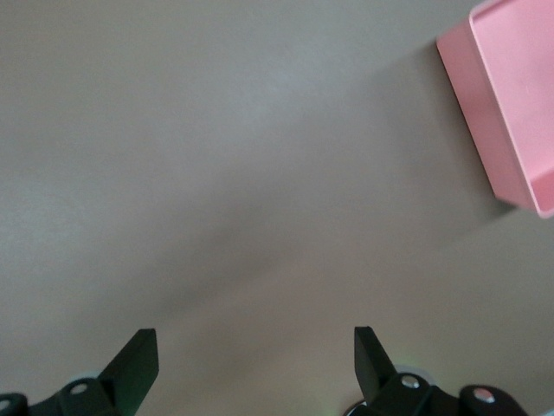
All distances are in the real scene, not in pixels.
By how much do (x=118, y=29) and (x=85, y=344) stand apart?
526 mm

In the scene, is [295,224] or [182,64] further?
[295,224]

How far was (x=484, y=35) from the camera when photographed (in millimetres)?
535

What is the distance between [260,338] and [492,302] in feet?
1.477

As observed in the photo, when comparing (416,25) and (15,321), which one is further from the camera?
(15,321)

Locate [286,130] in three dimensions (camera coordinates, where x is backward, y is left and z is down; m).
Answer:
(-0.544, -0.013, -0.128)

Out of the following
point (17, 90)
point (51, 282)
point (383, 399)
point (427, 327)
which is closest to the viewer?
point (383, 399)

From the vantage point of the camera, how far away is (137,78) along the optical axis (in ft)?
1.671

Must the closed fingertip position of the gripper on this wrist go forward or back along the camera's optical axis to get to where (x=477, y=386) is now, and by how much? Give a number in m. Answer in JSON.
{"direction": "back", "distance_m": 0.065}

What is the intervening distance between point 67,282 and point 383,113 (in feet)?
1.978

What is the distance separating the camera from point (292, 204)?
56.9 centimetres

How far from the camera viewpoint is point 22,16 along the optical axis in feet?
1.577

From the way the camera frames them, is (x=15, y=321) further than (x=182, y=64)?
Yes

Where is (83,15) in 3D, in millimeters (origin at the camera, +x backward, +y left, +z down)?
(-487, 287, -285)

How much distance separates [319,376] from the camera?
640mm

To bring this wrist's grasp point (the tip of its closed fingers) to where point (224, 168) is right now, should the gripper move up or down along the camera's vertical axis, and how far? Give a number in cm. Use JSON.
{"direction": "up", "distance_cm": 12.6}

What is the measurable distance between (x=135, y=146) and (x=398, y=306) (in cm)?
54.0

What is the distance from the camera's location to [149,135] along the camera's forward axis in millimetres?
528

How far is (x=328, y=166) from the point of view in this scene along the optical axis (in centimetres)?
56.1

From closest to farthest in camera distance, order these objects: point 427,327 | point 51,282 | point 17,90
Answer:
point 17,90 < point 51,282 < point 427,327

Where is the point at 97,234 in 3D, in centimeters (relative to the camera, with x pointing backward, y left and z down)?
(-55.2, 30.1, 4.2)

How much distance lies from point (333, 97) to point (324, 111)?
2.7 cm

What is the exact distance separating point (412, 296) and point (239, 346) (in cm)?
33.4

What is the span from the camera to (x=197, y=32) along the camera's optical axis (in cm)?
50.3

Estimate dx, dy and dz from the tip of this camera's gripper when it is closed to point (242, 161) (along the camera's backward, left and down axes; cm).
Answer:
(-38.4, 4.9, -13.8)

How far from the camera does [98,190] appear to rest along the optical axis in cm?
53.8

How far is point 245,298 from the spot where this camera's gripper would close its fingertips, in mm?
444
